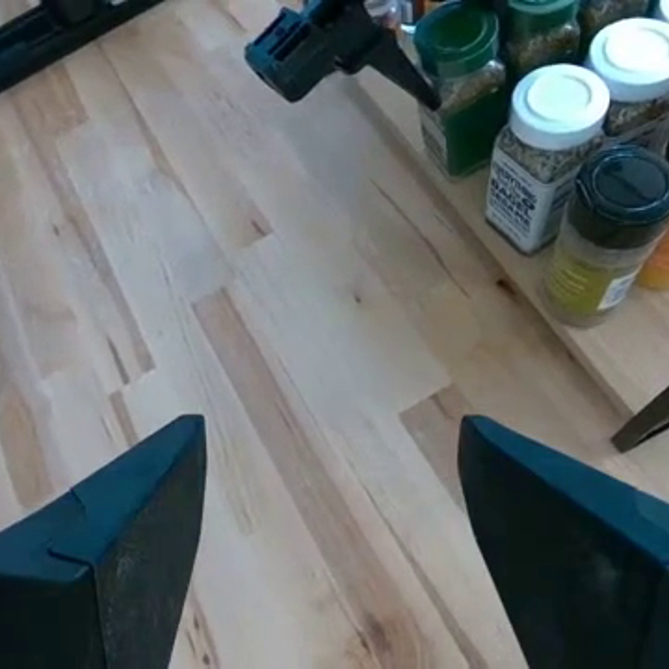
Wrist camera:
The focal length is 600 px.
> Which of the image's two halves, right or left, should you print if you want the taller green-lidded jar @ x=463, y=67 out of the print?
left
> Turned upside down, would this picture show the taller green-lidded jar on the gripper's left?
yes
